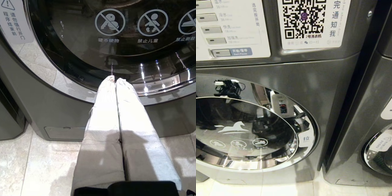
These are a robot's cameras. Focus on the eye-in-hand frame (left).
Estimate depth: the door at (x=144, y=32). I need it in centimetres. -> 35.7
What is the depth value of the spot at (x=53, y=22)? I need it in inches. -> 13.4
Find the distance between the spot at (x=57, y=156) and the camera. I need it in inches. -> 30.5
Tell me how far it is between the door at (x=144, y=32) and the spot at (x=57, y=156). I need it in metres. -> 0.597
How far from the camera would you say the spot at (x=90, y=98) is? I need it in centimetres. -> 50.0
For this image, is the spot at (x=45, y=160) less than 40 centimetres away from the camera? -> no
